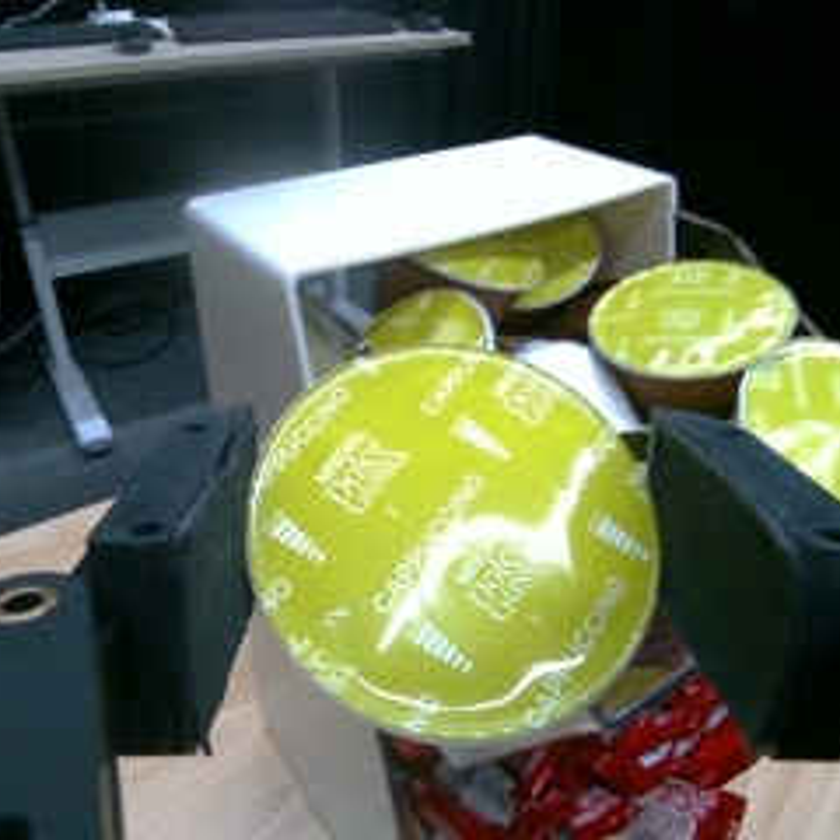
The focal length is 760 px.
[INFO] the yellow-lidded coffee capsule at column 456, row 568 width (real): 1.8 in
